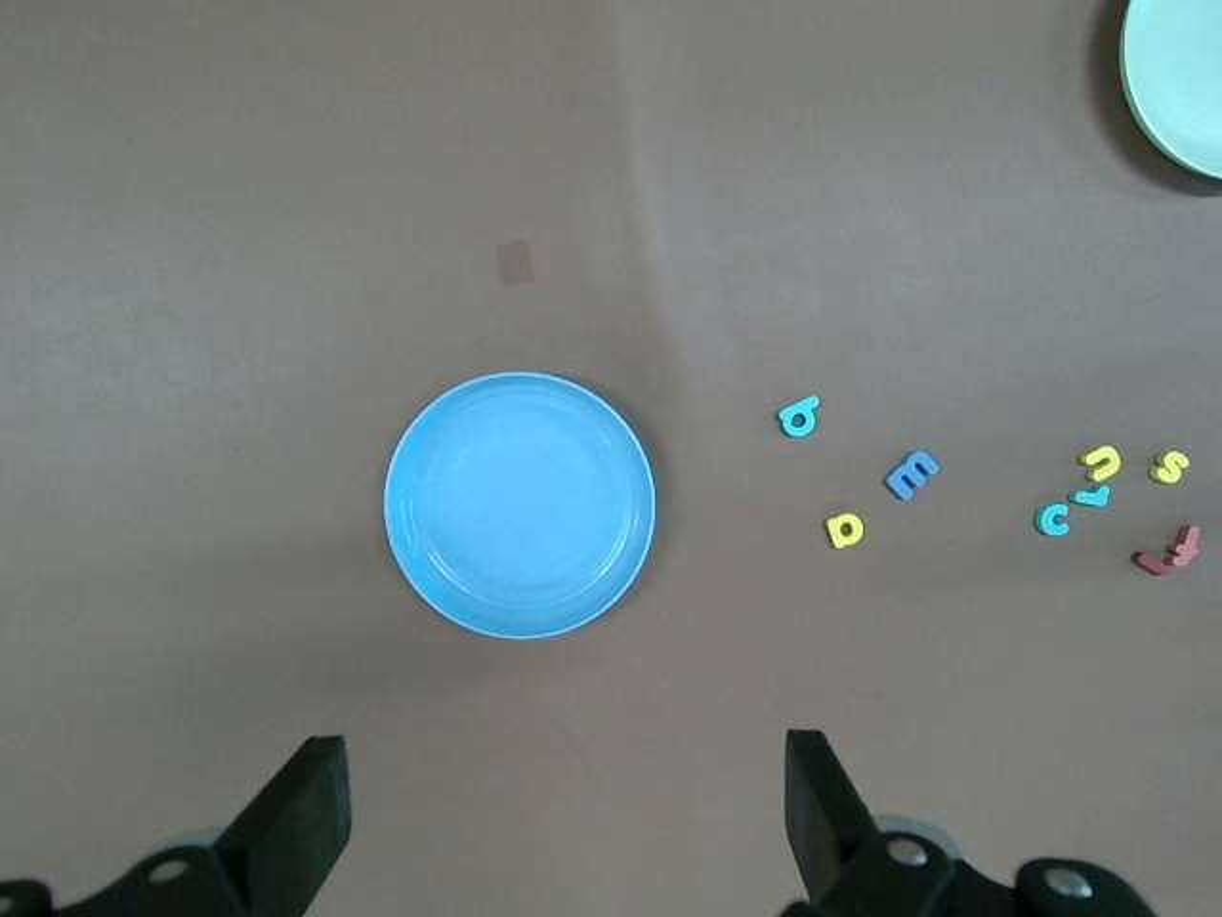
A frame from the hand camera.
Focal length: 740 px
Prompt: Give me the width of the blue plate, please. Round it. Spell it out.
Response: twenty centimetres

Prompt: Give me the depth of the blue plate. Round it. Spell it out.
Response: fifty-six centimetres

